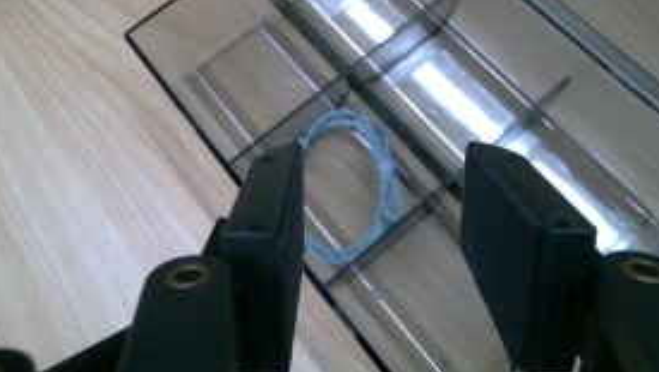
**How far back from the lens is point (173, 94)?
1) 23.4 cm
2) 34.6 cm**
1

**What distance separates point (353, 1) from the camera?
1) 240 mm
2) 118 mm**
1

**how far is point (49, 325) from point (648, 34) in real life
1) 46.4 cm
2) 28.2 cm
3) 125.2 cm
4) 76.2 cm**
2

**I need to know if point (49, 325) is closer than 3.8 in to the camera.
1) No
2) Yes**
1

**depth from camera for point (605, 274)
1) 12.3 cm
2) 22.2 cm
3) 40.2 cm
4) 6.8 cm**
4

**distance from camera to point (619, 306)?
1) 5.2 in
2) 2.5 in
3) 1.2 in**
2

